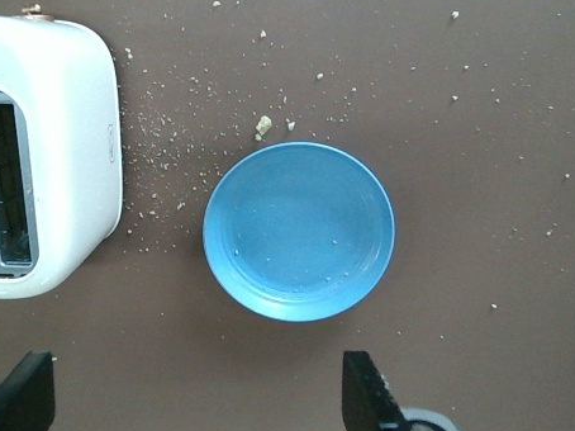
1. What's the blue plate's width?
approximately 196 mm
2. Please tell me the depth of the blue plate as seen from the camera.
approximately 524 mm
